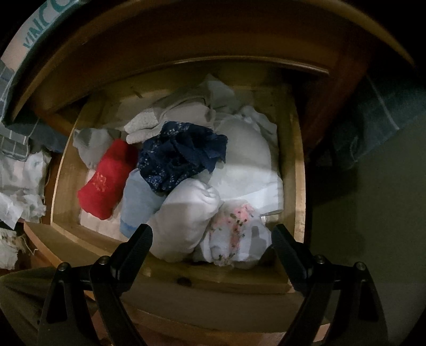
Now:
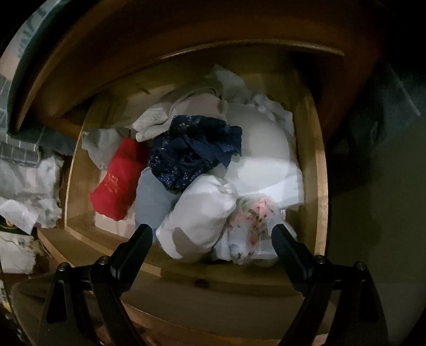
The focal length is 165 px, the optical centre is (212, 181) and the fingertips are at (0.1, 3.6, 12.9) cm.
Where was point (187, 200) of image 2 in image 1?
[172, 201]
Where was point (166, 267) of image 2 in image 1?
[149, 265]
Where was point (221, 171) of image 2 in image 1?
[206, 176]
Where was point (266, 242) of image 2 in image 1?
[245, 245]
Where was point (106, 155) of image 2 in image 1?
[95, 155]
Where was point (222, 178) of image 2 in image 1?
[206, 183]
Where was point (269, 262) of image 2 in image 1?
[248, 264]
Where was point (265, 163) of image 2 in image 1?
[248, 170]
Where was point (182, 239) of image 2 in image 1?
[166, 240]
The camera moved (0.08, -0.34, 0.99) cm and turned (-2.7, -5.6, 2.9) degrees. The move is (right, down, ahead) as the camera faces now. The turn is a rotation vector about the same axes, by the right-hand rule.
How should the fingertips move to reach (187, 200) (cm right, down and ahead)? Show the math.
Match in image 1: (172, 201)
Lens distortion: small
Without the rotation = (172, 201) rotated by (2.7, 5.6, -2.9) degrees = (190, 194)
Parallax in y = 194 − 200 = -6 px, too small to triangulate
Depth ≈ 15.3 cm
Right of the camera = (x − centre x) × depth / focal length = (187 − 212) × 15.3 / 165 = -2.3 cm
Down from the camera = (y − centre y) × depth / focal length = (200 − 181) × 15.3 / 165 = 1.8 cm
Offset = (right, down, depth) − fingertips = (-2.3, 1.8, 15.3) − (0.1, 3.6, 12.9) = (-2.4, -1.8, 2.4) cm
Is that point where the fingertips would close? no
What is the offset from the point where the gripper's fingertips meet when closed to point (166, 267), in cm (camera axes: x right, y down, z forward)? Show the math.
Match in image 1: (149, 265)
Lens distortion: too large to triangulate
Depth ≈ 14.4 cm
Right of the camera ≈ -4.7 cm
Down from the camera ≈ 8.6 cm
Offset = (right, down, depth) − fingertips = (-4.7, 8.6, 14.4) − (0.1, 3.6, 12.9) = (-4.8, 5.0, 1.5) cm
Is that point where the fingertips would close? no
